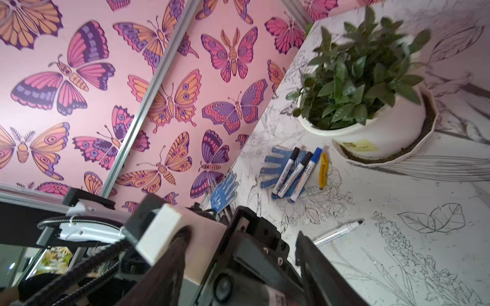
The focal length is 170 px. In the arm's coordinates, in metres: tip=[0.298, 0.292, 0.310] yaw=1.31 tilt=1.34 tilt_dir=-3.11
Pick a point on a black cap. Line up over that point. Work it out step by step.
Black cap: pixel (308, 155)
Going straight down, the gripper lands at: (407, 284)
Error right in the picture: about -0.060 m
Error up in the picture: about 0.240 m
Picture right, in the arm's axes = (cos(yaw), sin(yaw)) = (cos(1.31), sin(1.31)) = (0.258, 0.966)
Picture up, in the arm's axes = (-sin(yaw), cos(yaw)) = (-0.966, 0.258)
Move = error right * picture right + error up * picture up = -0.060 * (0.258, 0.966) + 0.240 * (-0.966, 0.258) = (-0.247, 0.004) m
Target = tip + move = (0.298, 0.292) + (-0.247, 0.004) = (0.051, 0.296) m
Length of the move = sqrt((-0.247)^2 + 0.004^2) = 0.247 m
Lined up before moving (within 0.02 m)? 0.247 >= 0.02, so no
